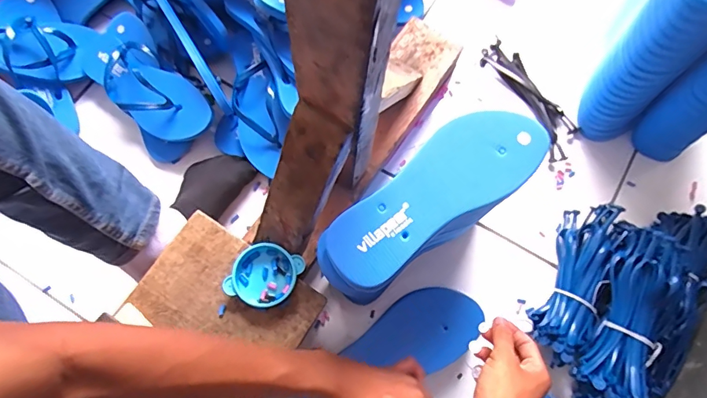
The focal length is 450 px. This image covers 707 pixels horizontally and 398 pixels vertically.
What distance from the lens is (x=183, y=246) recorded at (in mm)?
532

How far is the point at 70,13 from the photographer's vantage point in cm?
70.6

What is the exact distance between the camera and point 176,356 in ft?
1.200

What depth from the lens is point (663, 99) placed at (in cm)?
56.5

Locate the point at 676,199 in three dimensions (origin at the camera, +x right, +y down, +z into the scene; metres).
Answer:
(0.488, 0.000, 0.674)

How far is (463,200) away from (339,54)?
188mm

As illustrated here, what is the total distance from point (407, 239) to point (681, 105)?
420 millimetres

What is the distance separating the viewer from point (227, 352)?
400 mm

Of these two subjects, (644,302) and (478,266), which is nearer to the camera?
(644,302)

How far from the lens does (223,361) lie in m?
0.391

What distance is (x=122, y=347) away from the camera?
1.138 feet

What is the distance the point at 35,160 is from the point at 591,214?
0.661 meters

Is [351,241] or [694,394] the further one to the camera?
[694,394]

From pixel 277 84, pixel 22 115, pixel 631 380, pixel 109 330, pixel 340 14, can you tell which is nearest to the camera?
pixel 340 14

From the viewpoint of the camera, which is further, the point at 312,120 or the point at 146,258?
the point at 146,258

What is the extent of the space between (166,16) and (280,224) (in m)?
0.348

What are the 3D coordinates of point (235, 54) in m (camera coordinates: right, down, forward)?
(-0.180, -0.221, 0.683)

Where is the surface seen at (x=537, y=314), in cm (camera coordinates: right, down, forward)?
(24.2, 15.2, 58.9)

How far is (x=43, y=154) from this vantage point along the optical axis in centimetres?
40.9

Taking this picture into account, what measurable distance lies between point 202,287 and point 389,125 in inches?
12.68

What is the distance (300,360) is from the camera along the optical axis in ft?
1.419

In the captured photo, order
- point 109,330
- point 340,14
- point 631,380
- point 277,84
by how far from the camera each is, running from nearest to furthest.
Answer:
point 340,14 < point 109,330 < point 631,380 < point 277,84

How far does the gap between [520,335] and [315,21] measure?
1.224 feet
